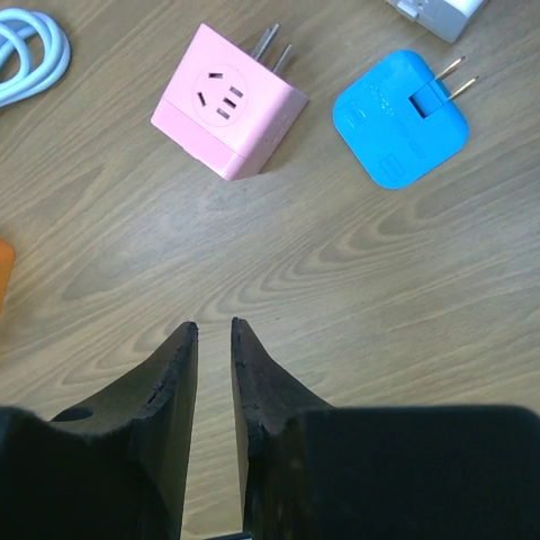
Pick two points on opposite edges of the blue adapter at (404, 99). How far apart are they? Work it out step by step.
Actual size ≈ 6.4 cm
Opposite edges: (378, 64), (448, 158)
Size in the image = √((448 − 378)² + (158 − 64)²) = 117 px
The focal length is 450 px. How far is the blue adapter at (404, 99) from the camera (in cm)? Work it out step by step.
Distance from the camera = focal length × actual size ÷ size in the image = 450 × 6.4 ÷ 117 = 24.6 cm
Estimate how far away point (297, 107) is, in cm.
25.8
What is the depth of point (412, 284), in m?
0.281
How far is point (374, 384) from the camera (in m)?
0.307
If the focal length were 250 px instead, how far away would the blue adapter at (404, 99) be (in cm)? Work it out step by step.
Distance from the camera = focal length × actual size ÷ size in the image = 250 × 6.4 ÷ 117 = 13.7 cm
